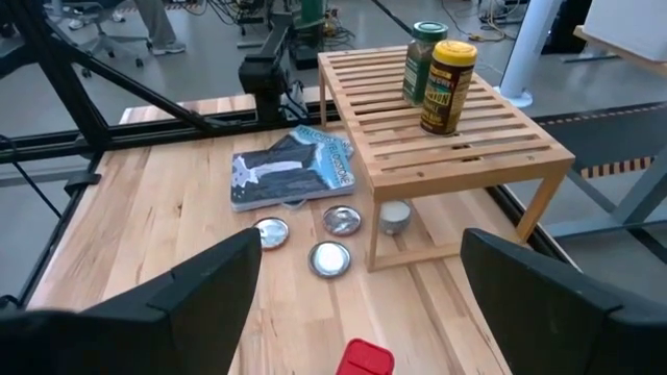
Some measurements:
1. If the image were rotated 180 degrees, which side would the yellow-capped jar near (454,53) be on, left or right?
left
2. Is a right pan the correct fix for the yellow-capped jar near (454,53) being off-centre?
yes
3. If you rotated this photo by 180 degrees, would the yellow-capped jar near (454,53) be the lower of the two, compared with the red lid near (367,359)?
yes
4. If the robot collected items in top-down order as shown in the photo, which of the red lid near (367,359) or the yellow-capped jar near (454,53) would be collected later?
the red lid
